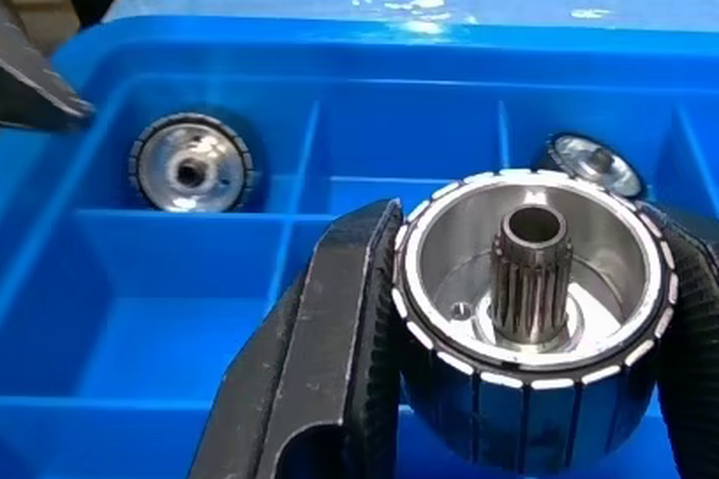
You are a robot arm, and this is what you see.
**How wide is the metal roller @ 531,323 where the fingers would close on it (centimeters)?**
3.0 centimeters

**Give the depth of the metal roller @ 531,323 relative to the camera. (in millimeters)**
79 millimeters

